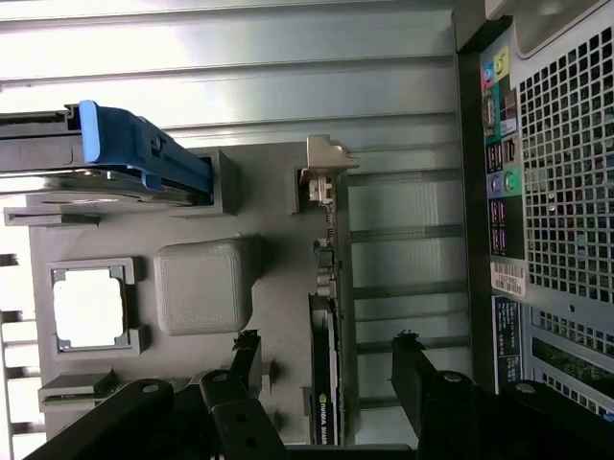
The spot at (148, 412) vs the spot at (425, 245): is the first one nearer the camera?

yes

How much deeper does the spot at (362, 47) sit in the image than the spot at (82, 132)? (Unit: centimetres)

Roughly 16.1 cm farther from the camera.

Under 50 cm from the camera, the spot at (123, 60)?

yes

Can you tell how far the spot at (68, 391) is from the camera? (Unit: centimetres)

Roughly 23.5 cm from the viewpoint.

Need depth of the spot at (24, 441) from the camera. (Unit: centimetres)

26.8 cm.

